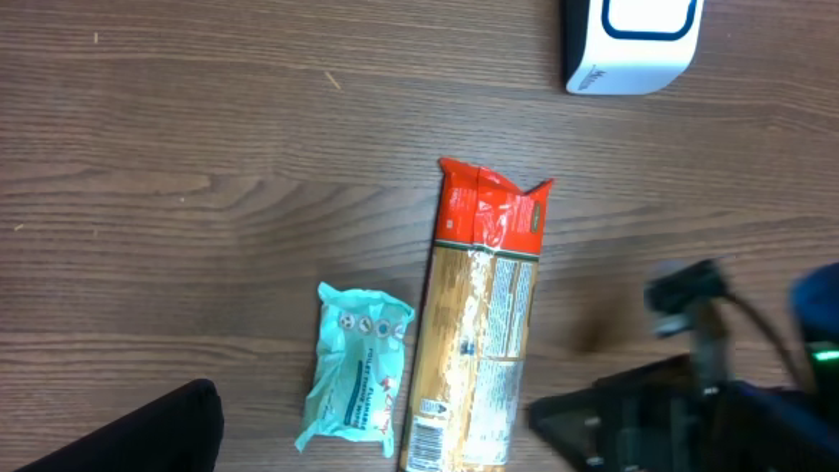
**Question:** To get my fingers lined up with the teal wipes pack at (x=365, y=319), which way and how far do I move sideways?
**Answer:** Left 73 mm

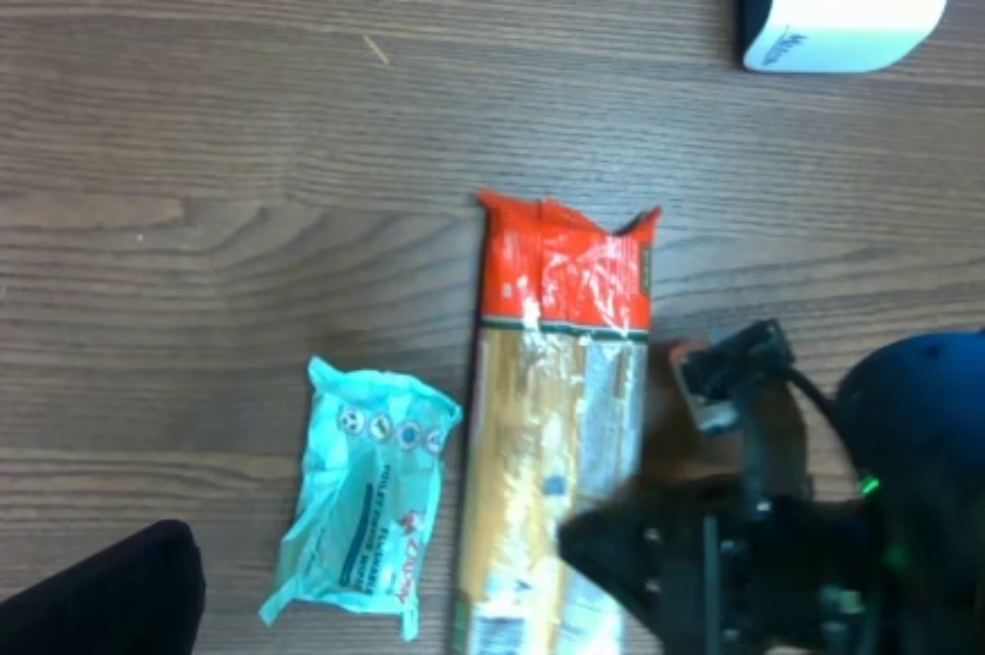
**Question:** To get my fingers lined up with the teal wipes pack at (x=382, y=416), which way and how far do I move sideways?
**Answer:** Left 94 mm

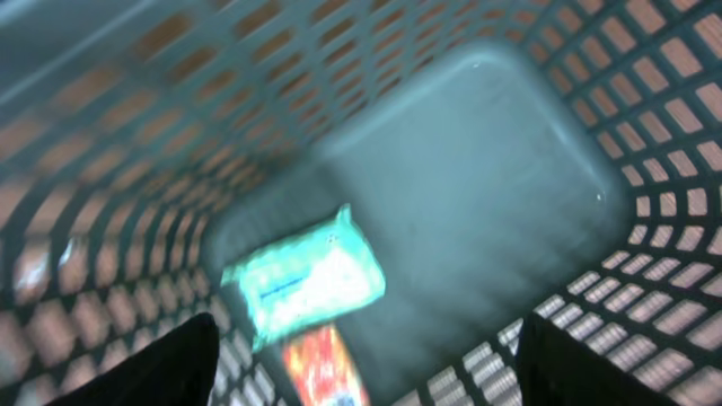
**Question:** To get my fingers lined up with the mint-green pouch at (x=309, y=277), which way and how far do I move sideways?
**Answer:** Left 45 mm

